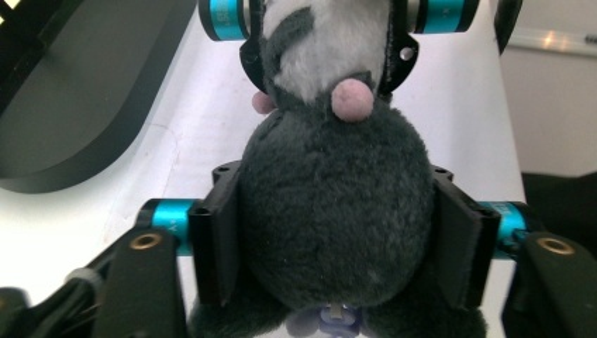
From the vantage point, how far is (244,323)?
0.265 feet

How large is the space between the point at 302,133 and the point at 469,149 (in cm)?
20.3

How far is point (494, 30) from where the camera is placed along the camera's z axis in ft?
0.954

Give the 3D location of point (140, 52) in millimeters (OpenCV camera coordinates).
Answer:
(-156, -115, 299)

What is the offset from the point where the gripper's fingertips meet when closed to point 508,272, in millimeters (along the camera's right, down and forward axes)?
(126, 59, 82)

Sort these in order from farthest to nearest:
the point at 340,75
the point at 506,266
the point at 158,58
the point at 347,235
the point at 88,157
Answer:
the point at 158,58
the point at 88,157
the point at 506,266
the point at 340,75
the point at 347,235

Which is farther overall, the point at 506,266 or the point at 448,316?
the point at 506,266

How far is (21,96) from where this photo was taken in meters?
0.281

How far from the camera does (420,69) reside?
0.895 ft

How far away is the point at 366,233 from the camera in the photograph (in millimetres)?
77

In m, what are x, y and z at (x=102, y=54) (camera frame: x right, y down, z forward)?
(-0.195, -0.114, 0.301)

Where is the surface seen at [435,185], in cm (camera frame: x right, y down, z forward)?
(3.9, 0.5, 8.7)

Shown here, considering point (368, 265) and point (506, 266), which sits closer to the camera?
point (368, 265)

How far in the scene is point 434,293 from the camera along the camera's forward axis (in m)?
0.081

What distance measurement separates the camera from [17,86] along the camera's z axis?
0.935 ft

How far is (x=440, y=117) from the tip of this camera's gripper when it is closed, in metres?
0.180

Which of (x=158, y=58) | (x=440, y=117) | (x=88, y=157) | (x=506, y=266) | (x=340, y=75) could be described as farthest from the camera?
(x=158, y=58)

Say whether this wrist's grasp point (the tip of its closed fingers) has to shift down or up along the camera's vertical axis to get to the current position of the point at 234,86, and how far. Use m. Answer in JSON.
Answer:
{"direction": "up", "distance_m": 0.082}

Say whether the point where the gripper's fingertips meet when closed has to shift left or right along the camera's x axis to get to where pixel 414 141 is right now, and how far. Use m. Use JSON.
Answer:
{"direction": "right", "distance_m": 0.022}

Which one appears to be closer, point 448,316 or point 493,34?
point 448,316

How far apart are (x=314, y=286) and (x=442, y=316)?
0.110 ft

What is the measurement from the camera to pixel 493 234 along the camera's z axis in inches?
2.72

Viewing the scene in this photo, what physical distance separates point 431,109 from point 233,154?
0.551ft

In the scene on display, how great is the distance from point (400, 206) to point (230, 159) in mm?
184

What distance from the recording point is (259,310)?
8.5 cm

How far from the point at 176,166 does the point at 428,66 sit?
23.4 cm
